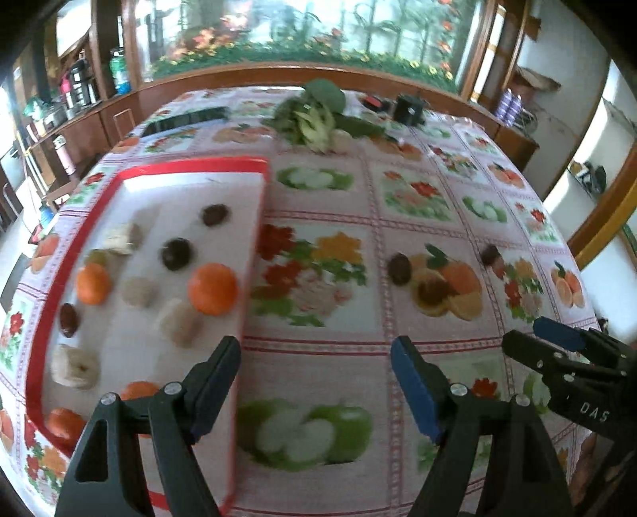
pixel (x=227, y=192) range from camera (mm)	233
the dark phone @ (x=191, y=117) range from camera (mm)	336
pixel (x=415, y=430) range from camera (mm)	132
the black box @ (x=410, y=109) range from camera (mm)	371
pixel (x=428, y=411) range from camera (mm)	67
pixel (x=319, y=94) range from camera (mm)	312
